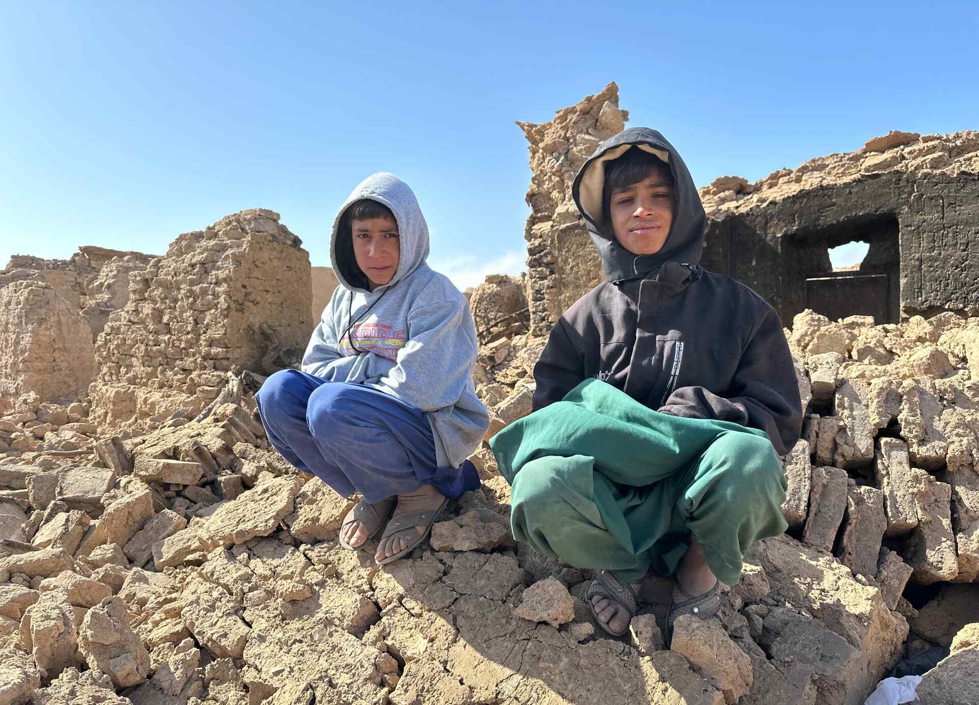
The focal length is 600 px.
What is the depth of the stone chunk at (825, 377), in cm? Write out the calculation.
Edge pixels: (824, 353), (823, 401)
Actual size ≈ 25.6 cm
Apparent size = √((824 − 823)² + (401 − 353)²) = 48 px
Depth = focal length × actual size / apparent size = 600 × 25.6 / 48 = 320.0 cm
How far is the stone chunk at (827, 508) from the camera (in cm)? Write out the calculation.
Edge pixels: (833, 467), (819, 548)
Actual size ≈ 34.5 cm
Apparent size = √((833 − 819)² + (548 − 467)²) = 82 px
Depth = focal length × actual size / apparent size = 600 × 34.5 / 82 = 252.4 cm
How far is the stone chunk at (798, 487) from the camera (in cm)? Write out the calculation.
Edge pixels: (798, 441), (795, 526)
Actual size ≈ 35.9 cm
Apparent size = √((798 − 795)² + (526 − 441)²) = 85 px
Depth = focal length × actual size / apparent size = 600 × 35.9 / 85 = 253.4 cm
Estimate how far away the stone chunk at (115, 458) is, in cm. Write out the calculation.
Edge pixels: (103, 438), (124, 475)
Actual size ≈ 24.6 cm
Apparent size = √((124 − 103)² + (475 − 438)²) = 43 px
Depth = focal length × actual size / apparent size = 600 × 24.6 / 43 = 343.3 cm
